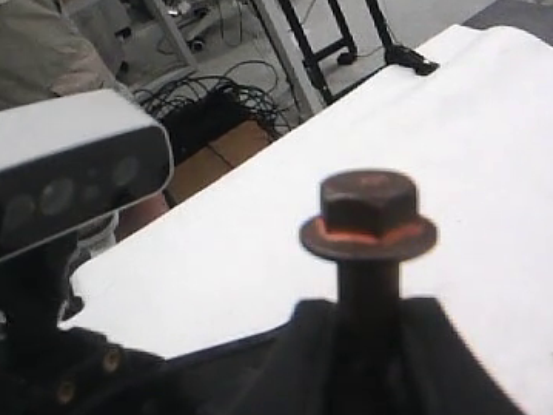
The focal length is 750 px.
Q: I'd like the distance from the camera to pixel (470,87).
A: 69.8cm
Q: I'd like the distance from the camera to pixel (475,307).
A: 48.9cm
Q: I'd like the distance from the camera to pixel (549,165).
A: 56.4cm
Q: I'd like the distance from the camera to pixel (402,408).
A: 11.2cm
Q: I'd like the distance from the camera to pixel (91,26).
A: 315.4cm
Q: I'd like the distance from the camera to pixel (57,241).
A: 18.7cm
